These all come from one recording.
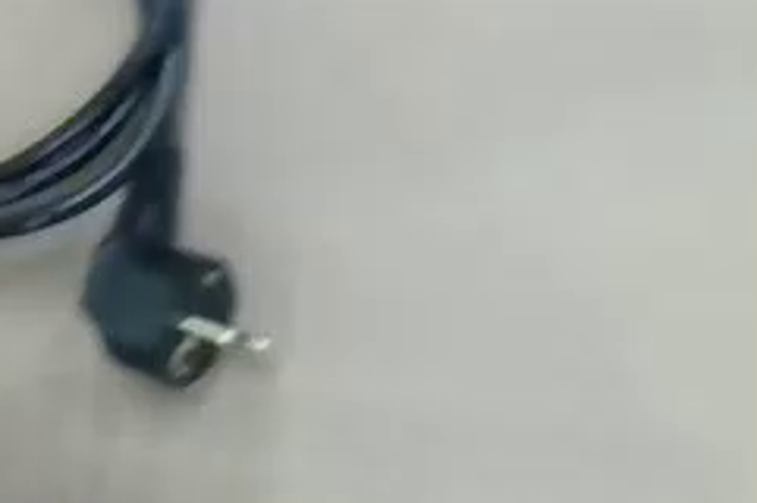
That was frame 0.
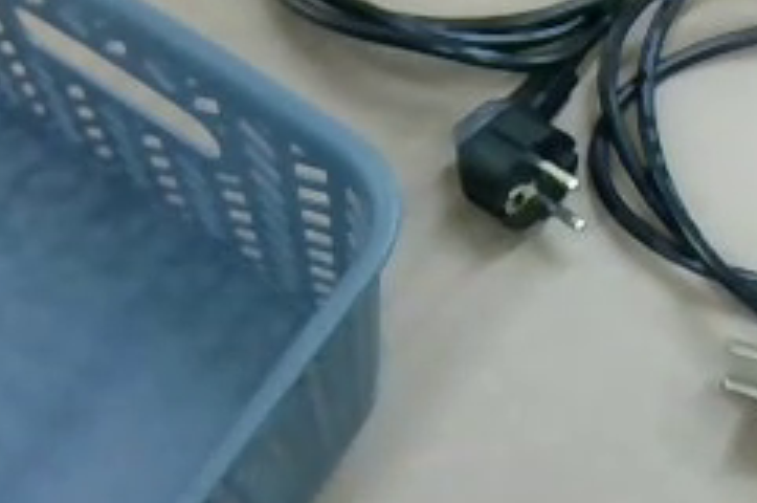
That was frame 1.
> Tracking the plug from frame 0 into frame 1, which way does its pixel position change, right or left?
right
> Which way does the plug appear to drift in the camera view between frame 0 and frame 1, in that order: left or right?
right
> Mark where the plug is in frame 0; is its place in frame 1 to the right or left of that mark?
right
